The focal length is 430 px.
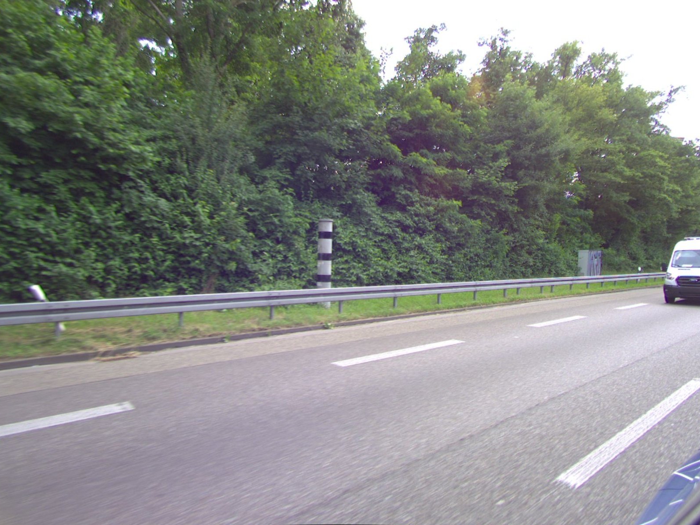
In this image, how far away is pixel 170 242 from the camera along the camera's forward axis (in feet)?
34.6

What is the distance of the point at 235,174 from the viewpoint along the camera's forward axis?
12.6 metres

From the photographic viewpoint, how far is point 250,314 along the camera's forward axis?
9510 millimetres

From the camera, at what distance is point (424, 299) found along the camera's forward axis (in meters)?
13.3

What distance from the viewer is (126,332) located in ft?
24.8

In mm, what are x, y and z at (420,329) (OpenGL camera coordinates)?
(1531, -1403, -9506)

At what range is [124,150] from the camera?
9809mm

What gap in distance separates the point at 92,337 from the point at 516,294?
1384 cm

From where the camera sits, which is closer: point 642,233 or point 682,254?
point 682,254

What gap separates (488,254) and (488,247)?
324 millimetres

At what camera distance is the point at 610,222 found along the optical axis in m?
36.2

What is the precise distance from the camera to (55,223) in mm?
8881

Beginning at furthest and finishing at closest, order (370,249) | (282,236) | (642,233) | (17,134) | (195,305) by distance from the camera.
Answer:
(642,233) → (370,249) → (282,236) → (17,134) → (195,305)

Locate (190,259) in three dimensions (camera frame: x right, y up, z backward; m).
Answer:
(-3.97, 0.07, -10.73)

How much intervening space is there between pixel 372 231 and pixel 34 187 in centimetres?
988

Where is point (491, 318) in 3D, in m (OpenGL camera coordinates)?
(3.67, -1.39, -11.43)

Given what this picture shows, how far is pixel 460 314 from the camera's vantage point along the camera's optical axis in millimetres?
12136

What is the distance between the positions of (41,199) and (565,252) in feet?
81.4

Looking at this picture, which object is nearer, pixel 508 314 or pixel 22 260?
pixel 22 260

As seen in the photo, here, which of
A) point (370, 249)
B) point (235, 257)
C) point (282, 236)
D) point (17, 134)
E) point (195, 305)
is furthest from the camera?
point (370, 249)

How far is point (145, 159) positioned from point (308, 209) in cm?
565

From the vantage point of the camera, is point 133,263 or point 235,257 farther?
point 235,257

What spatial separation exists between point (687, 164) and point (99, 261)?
4471cm
